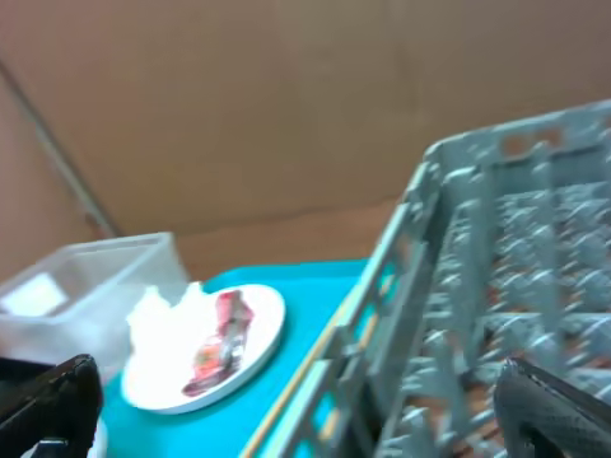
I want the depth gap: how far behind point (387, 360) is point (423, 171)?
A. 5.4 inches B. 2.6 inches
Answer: A
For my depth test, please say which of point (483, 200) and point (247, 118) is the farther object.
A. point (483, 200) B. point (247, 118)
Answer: B
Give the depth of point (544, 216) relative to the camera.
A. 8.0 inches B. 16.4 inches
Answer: B
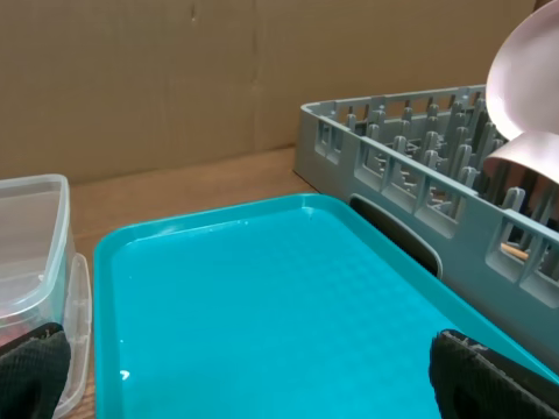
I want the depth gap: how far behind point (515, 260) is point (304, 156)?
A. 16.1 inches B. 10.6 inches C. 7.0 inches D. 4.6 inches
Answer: B
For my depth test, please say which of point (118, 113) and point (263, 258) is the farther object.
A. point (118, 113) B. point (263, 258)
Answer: A
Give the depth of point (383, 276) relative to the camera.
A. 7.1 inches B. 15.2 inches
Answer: B
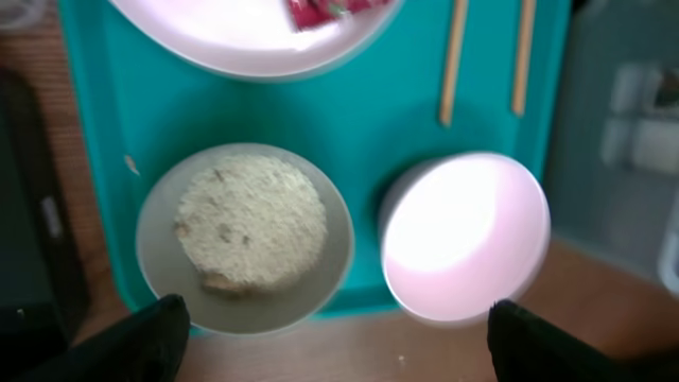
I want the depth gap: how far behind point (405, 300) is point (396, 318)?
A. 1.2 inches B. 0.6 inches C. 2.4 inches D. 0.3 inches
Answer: C
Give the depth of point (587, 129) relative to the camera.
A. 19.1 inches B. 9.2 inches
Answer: B
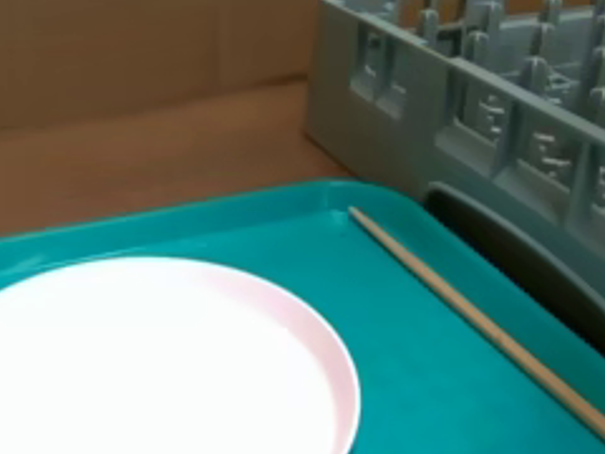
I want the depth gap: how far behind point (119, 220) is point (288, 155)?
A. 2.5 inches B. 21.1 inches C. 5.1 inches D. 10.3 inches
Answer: C
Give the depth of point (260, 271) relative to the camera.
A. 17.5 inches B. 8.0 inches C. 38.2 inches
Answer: A
